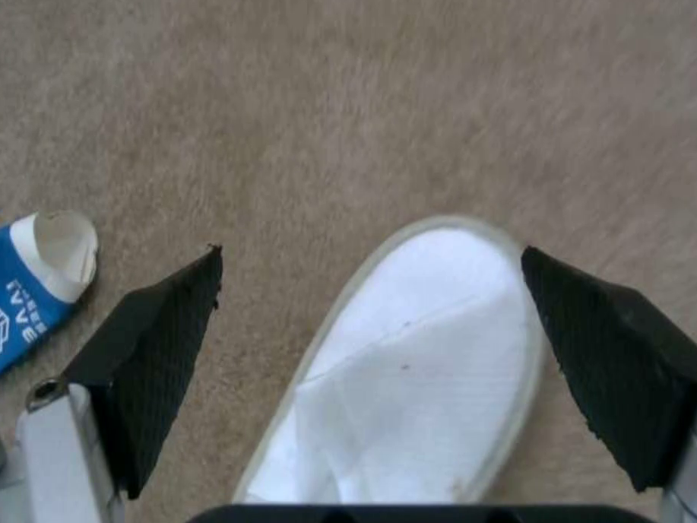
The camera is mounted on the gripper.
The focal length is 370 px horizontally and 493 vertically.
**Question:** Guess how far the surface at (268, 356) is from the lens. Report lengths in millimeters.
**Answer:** 238 millimeters

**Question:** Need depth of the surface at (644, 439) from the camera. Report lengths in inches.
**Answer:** 3.0 inches

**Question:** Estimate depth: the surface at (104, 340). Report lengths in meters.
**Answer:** 0.080 meters

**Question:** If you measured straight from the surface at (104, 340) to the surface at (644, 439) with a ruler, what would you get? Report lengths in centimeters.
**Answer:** 11.7 centimeters

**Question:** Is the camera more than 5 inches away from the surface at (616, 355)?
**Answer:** nope

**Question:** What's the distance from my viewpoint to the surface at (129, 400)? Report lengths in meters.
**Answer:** 0.076 meters

